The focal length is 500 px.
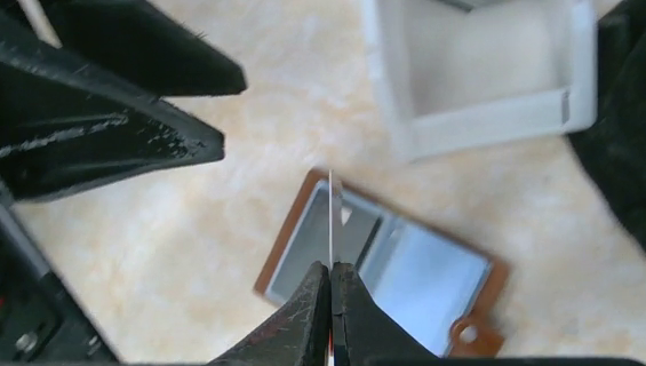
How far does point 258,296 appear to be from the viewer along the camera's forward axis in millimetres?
377

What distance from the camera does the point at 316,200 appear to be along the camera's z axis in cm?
36.2

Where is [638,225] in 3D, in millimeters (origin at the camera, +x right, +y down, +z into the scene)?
(171, 23, 257)

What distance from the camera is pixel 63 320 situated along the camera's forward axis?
1.448ft

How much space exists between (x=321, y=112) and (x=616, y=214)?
213 mm

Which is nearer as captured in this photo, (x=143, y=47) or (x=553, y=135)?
(x=143, y=47)

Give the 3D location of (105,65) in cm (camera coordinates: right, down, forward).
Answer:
(-9.3, -5.0, 21.8)

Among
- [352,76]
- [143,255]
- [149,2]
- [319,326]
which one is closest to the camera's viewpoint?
[319,326]

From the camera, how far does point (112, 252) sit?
0.435m

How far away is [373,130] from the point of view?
0.363 meters

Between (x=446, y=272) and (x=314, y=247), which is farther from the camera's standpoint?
(x=314, y=247)

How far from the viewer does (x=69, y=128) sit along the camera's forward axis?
0.181m

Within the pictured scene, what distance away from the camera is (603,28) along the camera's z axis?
0.976 ft

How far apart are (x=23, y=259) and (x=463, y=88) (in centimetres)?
41.4

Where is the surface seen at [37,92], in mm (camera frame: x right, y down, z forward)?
(-96, -31, 172)

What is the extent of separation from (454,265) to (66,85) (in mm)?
240

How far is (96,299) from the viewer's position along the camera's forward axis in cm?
43.4

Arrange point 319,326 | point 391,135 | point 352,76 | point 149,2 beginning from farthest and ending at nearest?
point 352,76 > point 391,135 > point 149,2 > point 319,326

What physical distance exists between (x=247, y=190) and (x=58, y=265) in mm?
202

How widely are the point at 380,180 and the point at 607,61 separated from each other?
0.529 ft

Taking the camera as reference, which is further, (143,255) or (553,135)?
(143,255)

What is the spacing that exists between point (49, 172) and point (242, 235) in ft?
0.679

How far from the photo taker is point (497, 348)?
0.291 metres
